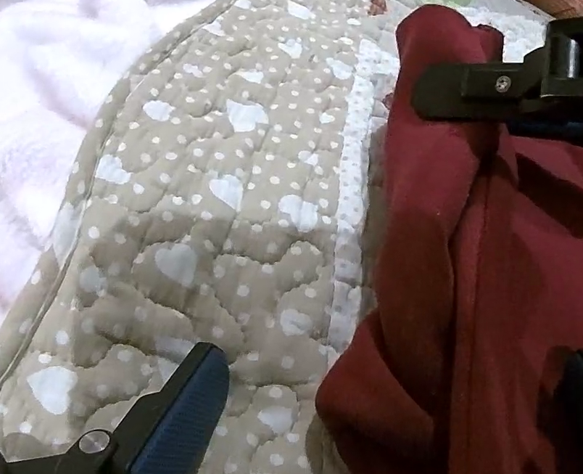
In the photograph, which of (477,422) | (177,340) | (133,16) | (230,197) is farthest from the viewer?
(133,16)

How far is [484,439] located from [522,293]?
0.044 metres

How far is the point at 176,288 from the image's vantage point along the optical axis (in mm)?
118

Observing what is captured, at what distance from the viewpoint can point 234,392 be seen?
108mm

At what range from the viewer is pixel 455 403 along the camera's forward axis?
8.7 centimetres

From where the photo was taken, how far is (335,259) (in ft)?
0.468

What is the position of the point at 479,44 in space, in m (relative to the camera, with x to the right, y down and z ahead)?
(0.064, -0.069, 0.138)

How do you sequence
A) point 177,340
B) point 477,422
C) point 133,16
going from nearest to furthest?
point 477,422 < point 177,340 < point 133,16

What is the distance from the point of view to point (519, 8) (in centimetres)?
34.8

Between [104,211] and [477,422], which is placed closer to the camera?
[477,422]

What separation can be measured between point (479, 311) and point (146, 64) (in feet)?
0.463

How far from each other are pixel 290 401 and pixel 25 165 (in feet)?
0.365

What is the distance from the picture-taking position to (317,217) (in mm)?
150

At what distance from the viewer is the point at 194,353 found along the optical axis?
0.337 feet

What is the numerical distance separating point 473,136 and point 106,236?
10.5 centimetres

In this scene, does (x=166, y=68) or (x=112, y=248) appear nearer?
(x=112, y=248)

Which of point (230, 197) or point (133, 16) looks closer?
point (230, 197)

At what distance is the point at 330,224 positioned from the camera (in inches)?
5.92

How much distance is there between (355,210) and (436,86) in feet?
0.173

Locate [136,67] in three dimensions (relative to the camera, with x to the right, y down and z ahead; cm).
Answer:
(-6.0, -6.1, 15.1)

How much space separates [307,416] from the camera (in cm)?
10.9

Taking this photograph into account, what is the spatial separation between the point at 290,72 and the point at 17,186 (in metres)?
0.125

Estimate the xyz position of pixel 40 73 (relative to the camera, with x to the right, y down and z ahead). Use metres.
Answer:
(-0.105, -0.063, 0.152)
